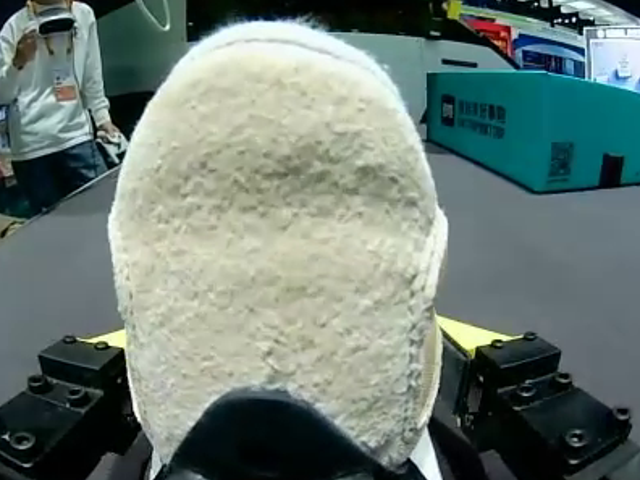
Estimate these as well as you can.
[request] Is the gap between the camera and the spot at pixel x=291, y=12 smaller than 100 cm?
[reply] no
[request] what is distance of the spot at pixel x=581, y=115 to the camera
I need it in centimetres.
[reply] It's about 30.0 cm away.
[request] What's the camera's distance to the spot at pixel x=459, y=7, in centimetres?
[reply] Close to 44.4 cm.
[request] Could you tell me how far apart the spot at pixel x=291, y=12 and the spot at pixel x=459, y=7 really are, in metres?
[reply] Roughly 2.172 m.
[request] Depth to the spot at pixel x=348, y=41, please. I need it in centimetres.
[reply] The spot at pixel x=348, y=41 sits about 217.5 cm away.
